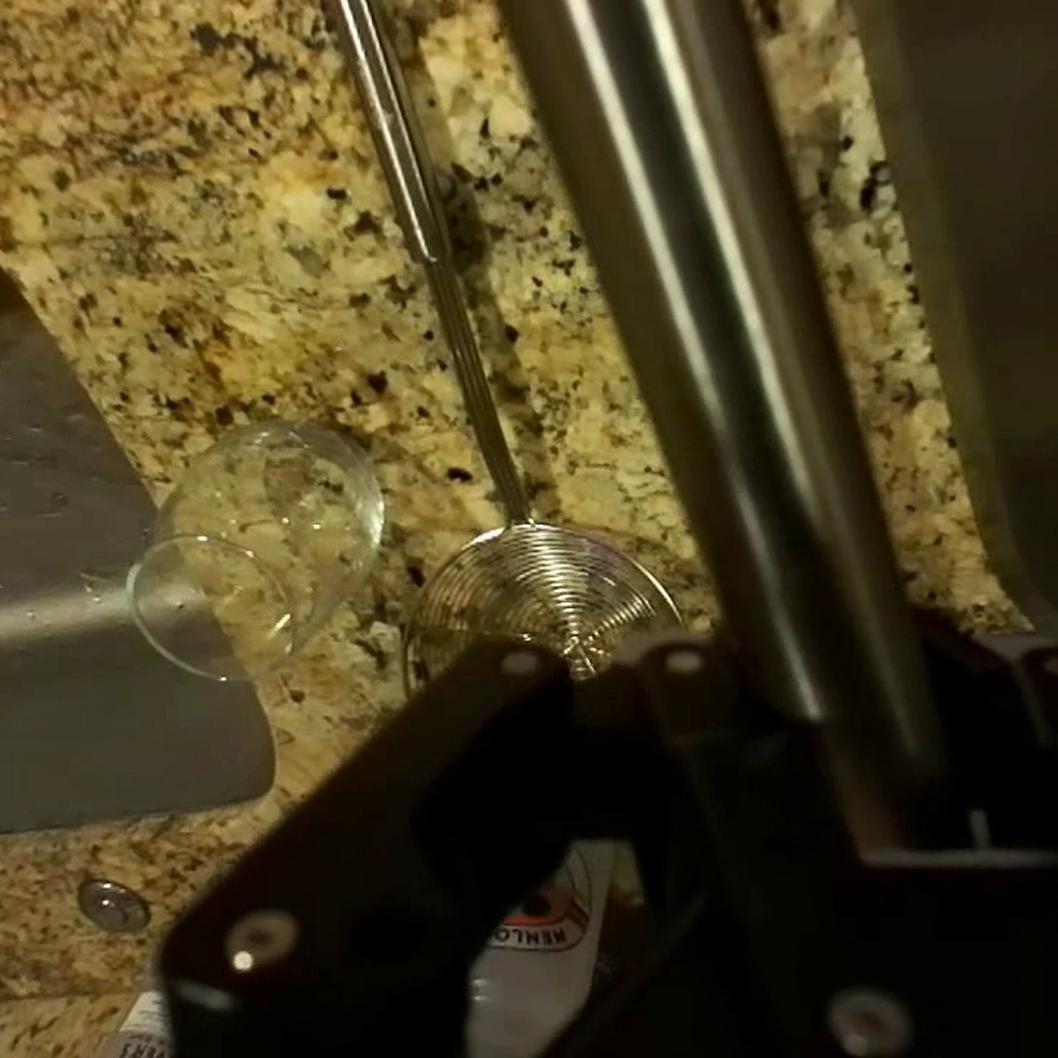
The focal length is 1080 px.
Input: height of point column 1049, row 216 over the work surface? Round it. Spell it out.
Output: three centimetres
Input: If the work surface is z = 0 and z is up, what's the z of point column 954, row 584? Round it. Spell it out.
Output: zero centimetres
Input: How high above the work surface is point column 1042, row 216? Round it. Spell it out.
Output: three centimetres
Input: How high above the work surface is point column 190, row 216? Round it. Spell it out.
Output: zero centimetres
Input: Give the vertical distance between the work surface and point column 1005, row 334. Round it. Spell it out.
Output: two centimetres
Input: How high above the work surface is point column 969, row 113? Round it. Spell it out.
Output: two centimetres
